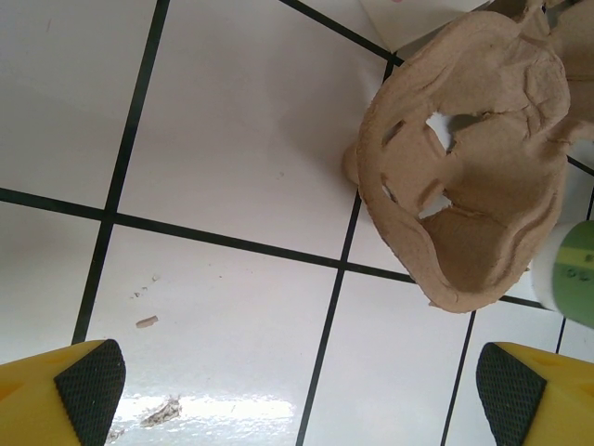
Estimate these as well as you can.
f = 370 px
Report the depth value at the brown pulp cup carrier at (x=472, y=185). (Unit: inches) Looks like 7.5 inches.
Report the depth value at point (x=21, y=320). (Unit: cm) The depth is 11.7 centimetres.
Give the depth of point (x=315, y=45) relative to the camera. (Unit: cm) Looks like 15.4 centimetres.
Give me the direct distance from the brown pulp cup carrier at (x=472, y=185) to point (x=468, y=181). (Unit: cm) Somewhere around 0.4 centimetres.
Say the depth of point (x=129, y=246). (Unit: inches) Roughly 5.1 inches.
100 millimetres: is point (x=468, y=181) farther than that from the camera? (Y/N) Y
